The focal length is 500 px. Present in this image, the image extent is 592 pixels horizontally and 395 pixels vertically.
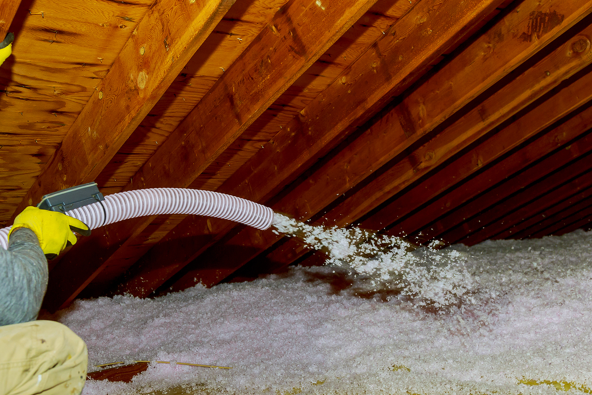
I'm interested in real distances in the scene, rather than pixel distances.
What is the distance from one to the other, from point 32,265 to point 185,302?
2265 millimetres

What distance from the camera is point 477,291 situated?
2.71 metres

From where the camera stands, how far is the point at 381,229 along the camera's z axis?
3.33 metres

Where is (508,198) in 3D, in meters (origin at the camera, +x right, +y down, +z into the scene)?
(1.51, 0.01, 3.54)

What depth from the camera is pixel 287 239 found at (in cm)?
322

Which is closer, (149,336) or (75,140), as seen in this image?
(75,140)

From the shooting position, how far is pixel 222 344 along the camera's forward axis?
2.43 meters

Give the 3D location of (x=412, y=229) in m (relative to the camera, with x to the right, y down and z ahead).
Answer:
(0.81, 0.23, 3.50)

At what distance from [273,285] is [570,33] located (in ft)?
7.24

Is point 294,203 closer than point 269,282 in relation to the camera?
Yes

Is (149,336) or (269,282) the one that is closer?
(149,336)

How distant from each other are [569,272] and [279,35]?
2.09 meters

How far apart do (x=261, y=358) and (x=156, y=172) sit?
91 cm

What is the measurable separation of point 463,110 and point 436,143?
8.2 inches

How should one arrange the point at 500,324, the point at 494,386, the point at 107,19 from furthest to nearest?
the point at 500,324 → the point at 494,386 → the point at 107,19

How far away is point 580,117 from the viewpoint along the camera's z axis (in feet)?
8.29

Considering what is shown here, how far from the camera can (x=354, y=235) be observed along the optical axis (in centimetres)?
331

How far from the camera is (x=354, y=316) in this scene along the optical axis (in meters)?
2.53

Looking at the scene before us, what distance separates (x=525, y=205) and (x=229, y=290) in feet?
7.24

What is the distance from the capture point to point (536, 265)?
9.99ft

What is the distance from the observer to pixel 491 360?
6.02 feet

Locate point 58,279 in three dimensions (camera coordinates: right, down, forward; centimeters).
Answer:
(-140, 48, 299)

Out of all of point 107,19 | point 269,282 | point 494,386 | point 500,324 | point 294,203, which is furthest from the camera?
point 269,282
